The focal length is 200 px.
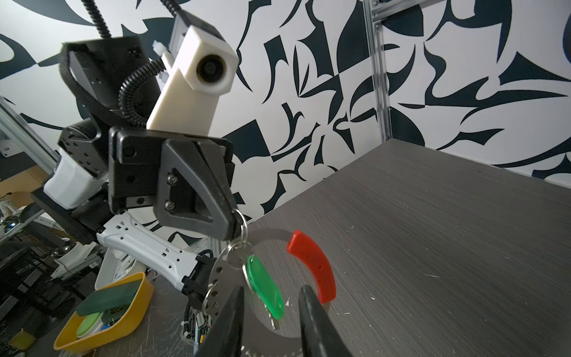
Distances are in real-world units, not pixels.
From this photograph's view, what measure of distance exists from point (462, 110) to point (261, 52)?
0.58 metres

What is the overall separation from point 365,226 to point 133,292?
695mm

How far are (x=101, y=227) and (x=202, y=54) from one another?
434mm

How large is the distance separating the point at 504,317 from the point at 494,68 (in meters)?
0.48

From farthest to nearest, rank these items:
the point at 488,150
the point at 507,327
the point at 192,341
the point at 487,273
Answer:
the point at 488,150
the point at 192,341
the point at 487,273
the point at 507,327

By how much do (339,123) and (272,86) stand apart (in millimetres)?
297

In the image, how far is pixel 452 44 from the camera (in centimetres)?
50.1

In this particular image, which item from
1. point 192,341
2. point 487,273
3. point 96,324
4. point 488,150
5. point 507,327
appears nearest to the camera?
point 507,327

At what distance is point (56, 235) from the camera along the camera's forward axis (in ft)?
3.17

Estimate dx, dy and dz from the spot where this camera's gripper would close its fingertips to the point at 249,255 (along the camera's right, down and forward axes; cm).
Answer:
(-1.3, -0.6, 3.4)

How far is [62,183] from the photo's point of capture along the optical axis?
1.073ft

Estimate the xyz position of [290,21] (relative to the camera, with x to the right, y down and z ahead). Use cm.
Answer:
(5.4, -44.4, 59.4)

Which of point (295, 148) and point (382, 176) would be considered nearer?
point (382, 176)

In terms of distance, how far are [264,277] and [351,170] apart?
676 millimetres

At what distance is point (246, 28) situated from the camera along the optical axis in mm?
569

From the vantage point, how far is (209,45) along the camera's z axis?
12.5cm

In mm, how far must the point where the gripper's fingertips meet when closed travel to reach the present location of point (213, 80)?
135

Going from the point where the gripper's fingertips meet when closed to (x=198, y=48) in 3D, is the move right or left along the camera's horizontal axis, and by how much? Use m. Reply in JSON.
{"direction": "left", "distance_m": 0.044}

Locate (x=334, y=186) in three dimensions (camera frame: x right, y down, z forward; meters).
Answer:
(0.217, 0.020, 0.698)

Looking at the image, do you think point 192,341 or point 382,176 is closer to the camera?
point 192,341

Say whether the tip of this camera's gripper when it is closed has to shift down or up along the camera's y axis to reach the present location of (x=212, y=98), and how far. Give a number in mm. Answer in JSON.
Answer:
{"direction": "up", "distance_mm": 114}

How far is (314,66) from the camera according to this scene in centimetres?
66.3

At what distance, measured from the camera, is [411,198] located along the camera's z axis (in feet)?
1.74

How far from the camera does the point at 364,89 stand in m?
0.75

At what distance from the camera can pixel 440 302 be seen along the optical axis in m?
0.34

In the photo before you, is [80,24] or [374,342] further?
[80,24]

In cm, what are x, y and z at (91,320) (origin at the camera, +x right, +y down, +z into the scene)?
(-53.2, 38.7, 58.8)
